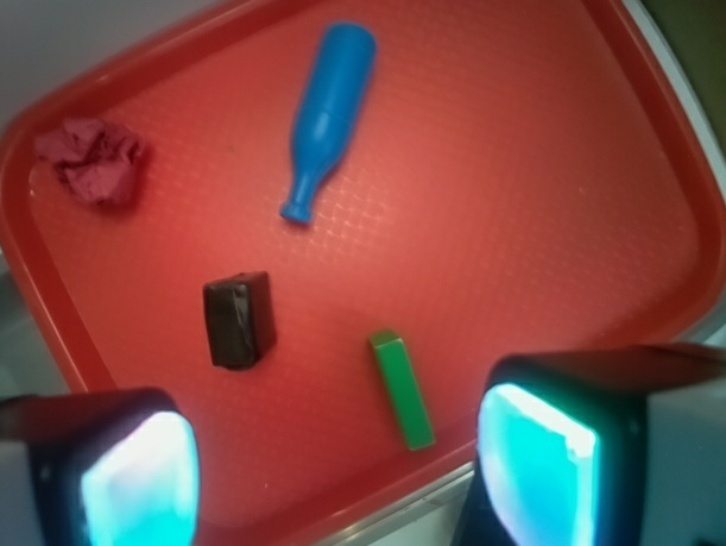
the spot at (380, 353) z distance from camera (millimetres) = 209
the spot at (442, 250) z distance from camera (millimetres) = 238
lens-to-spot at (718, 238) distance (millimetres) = 248
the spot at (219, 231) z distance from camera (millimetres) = 226
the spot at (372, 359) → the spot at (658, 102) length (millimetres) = 248
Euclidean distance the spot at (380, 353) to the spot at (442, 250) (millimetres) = 74
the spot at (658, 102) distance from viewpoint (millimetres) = 245
